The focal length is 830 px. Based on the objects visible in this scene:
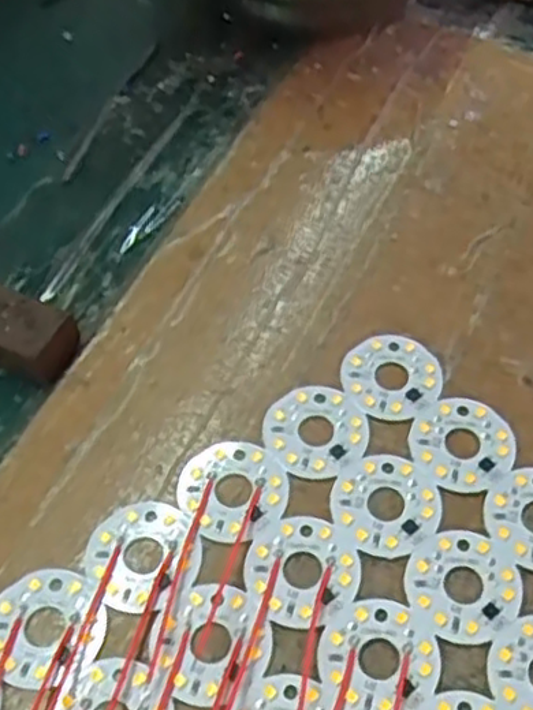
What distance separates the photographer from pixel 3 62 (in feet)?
1.157

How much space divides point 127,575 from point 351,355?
9.5 centimetres

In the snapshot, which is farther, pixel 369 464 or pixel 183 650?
pixel 369 464

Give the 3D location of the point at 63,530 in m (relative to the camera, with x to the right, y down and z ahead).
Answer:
(-0.057, 0.049, 0.233)

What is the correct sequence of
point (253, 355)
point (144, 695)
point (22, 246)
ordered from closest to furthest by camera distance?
point (144, 695) < point (253, 355) < point (22, 246)

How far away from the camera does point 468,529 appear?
8.95 inches

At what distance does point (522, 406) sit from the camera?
25.3cm

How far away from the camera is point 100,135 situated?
32.6cm

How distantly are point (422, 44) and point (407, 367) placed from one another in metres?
0.162

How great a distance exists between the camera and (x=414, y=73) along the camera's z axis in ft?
1.117

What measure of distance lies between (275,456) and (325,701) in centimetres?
7.0

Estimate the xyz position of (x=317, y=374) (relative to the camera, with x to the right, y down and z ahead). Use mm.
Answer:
(16, 6, 259)

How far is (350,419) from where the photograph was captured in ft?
0.813

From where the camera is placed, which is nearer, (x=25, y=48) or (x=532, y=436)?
(x=532, y=436)

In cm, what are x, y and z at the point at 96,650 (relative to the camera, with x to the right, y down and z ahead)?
(-4.4, 7.6, 21.2)

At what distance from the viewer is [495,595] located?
0.216m

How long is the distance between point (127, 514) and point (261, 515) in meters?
0.037

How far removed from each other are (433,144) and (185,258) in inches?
4.20

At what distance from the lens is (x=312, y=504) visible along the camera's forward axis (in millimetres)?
233

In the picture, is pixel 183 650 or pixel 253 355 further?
pixel 253 355

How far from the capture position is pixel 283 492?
0.235 m

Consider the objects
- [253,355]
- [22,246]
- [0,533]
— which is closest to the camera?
[0,533]

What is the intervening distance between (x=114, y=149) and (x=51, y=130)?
28mm
